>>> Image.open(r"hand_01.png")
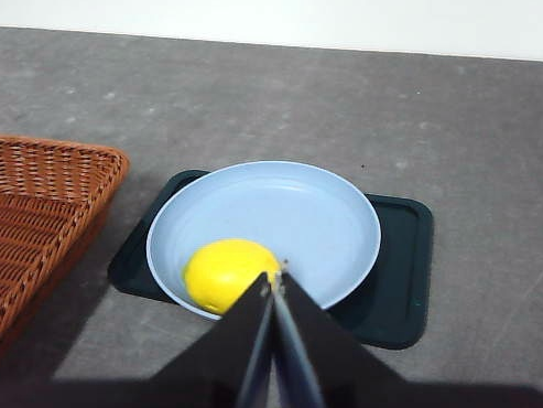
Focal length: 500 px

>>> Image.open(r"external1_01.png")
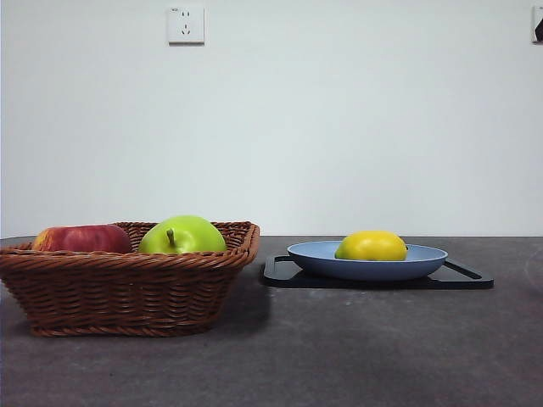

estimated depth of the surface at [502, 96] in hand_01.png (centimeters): 62.2
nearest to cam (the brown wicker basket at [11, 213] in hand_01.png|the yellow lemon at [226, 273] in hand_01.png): yellow lemon
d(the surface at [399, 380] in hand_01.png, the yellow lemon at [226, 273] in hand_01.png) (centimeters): 28.4
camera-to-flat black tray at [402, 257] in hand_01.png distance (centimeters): 42.9
